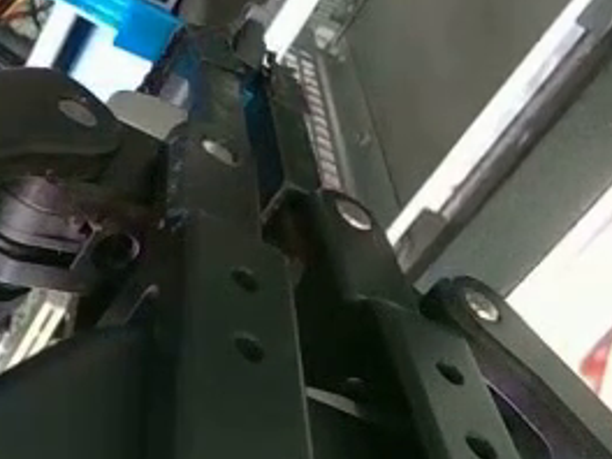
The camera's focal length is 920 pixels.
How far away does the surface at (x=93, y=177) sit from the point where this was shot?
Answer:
10.8 centimetres.
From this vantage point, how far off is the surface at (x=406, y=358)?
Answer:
9.7 centimetres.
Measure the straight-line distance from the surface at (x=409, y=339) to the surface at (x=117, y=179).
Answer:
4.0 centimetres.
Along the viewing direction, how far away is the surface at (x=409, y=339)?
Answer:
10.0 centimetres.
